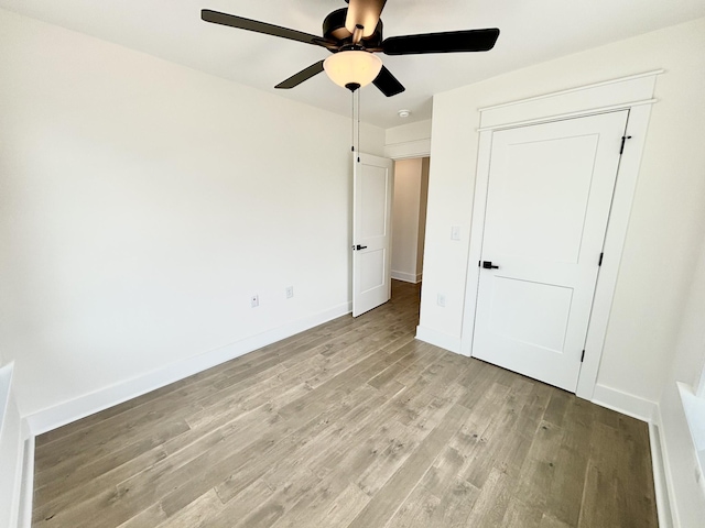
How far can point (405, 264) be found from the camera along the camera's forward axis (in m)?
5.29

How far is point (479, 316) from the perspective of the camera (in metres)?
2.59

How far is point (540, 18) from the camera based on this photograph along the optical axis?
5.05 ft

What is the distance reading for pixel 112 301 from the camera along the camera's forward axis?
199 centimetres

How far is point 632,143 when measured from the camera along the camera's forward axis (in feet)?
5.87

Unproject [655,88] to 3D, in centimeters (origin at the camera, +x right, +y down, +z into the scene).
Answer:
(179, -104, 170)

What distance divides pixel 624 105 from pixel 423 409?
235cm

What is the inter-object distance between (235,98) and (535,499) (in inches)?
130

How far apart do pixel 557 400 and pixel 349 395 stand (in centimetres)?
153

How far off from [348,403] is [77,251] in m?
2.04

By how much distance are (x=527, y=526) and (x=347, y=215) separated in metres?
2.98

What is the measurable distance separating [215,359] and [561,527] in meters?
2.51

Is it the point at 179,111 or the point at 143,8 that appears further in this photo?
the point at 179,111

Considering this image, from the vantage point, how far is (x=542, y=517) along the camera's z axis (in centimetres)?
133

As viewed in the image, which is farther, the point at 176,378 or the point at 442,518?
the point at 176,378

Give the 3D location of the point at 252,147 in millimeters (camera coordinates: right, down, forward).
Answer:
(-886, -1033, 2562)

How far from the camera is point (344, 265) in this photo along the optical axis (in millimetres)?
3613

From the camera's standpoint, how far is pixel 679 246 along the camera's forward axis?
171 centimetres

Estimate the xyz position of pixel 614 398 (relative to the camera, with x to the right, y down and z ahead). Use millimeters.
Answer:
(1831, 944, 2018)

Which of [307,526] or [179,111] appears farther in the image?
[179,111]

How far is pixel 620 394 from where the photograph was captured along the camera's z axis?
1991 millimetres

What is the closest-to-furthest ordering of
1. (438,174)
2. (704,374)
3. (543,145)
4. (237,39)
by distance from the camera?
(704,374) < (237,39) < (543,145) < (438,174)

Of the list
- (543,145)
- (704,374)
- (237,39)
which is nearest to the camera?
(704,374)
